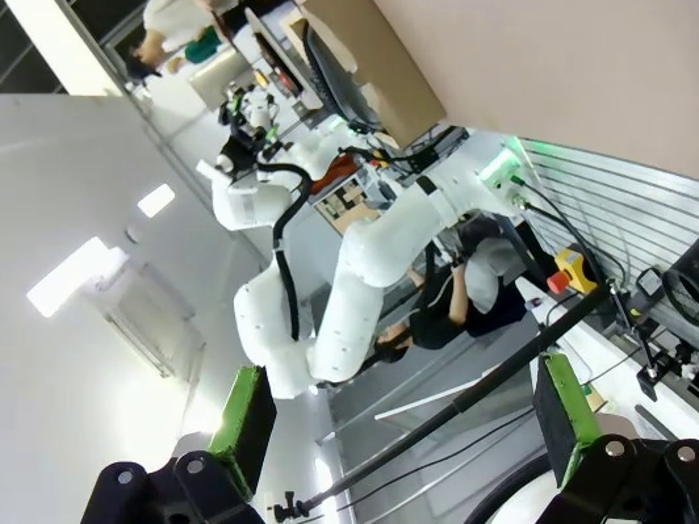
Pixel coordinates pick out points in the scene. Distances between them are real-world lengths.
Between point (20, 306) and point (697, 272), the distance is 2.7m.
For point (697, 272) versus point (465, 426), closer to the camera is point (697, 272).
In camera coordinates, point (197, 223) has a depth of 5.4m.
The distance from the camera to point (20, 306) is 2.1m.
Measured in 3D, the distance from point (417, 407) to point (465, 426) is 0.6m.
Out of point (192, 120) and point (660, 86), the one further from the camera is point (192, 120).
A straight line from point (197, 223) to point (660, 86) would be 5.5m long.
